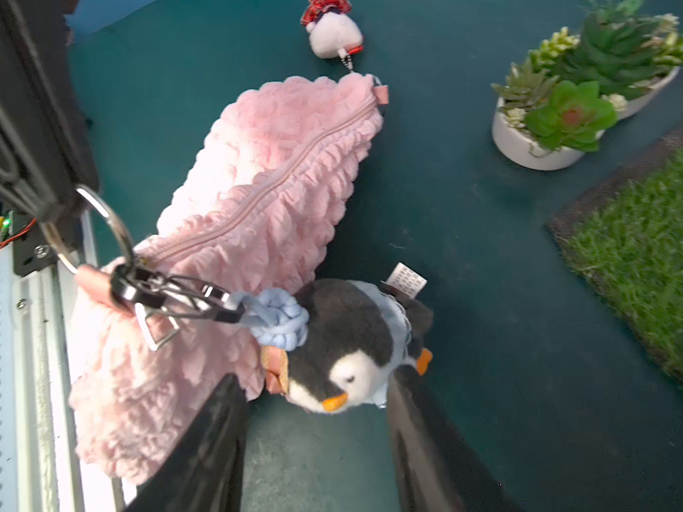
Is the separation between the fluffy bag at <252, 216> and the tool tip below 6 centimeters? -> No.
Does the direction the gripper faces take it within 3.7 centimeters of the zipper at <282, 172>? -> Yes.
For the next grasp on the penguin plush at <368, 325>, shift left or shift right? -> Right.
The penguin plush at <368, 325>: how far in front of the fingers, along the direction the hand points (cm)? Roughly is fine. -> 7 centimeters.
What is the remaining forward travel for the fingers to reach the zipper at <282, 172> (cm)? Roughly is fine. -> 16 centimeters.
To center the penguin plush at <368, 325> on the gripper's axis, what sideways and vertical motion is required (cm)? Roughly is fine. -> Right 3 centimeters; down 5 centimeters.
